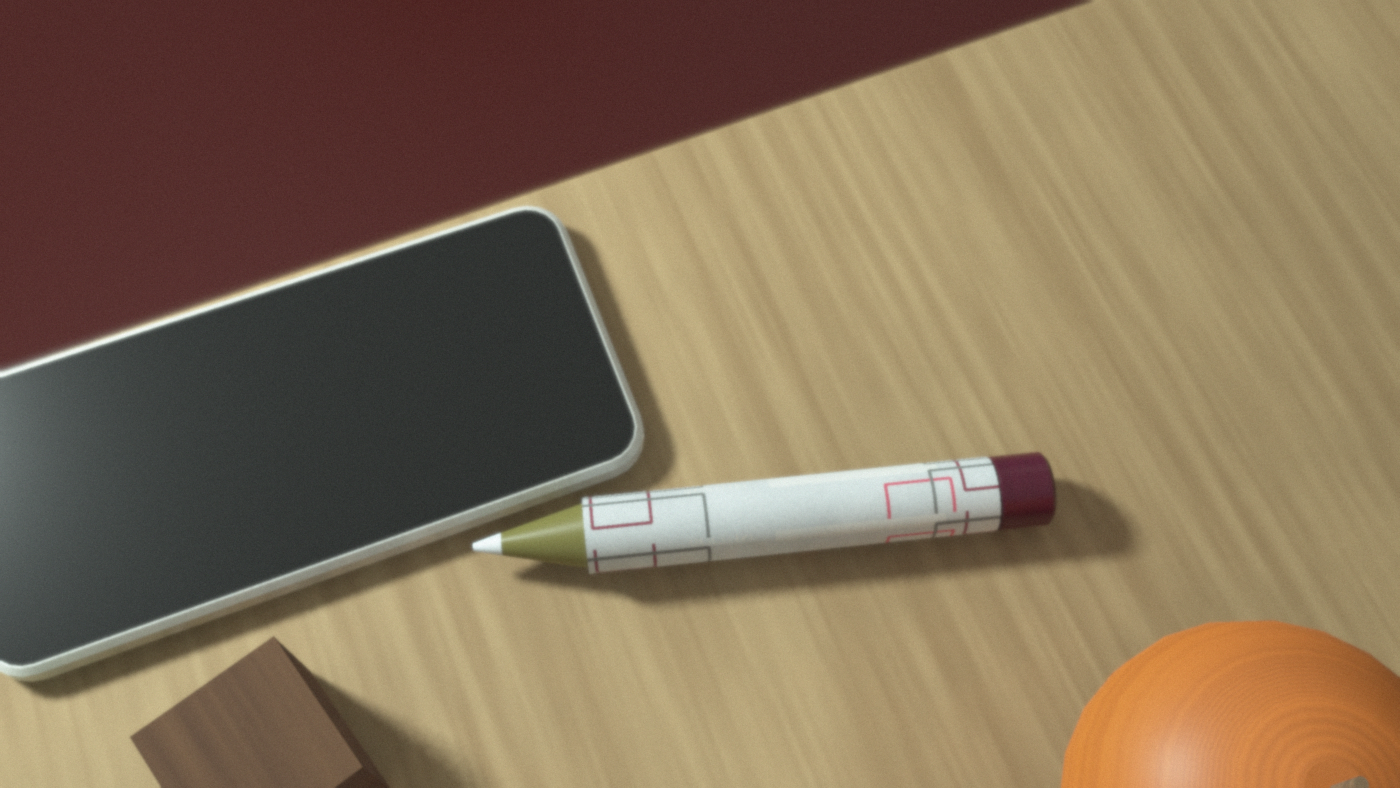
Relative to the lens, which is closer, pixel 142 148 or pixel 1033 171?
pixel 1033 171

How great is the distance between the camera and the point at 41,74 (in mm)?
1382

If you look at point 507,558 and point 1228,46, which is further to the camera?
point 1228,46

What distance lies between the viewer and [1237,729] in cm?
25.9

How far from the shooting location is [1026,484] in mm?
330

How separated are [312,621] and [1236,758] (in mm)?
198

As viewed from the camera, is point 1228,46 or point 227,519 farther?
point 1228,46

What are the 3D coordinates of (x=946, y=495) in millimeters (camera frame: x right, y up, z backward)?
(55, -23, -328)

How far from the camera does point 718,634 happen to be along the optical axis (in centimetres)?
33.2

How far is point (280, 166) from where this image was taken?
1346mm

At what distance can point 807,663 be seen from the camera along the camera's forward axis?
33.0cm

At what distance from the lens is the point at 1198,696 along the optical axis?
10.49 inches

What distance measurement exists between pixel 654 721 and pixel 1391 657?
168 millimetres

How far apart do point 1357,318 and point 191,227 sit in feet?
3.764

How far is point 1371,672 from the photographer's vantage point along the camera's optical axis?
0.884 feet

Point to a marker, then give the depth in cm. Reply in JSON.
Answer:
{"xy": [789, 514], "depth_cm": 32.6}

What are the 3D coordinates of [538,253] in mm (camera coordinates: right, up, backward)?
(-40, 35, -361)

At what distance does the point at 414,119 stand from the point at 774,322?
1072 millimetres
